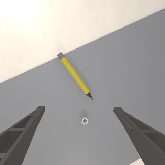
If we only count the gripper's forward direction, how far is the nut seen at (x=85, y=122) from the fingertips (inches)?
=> 3.2 inches.
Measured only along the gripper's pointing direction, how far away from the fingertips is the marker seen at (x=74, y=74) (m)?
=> 0.109 metres.
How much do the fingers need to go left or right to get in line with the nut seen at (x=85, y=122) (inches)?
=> Right by 0.9 inches.
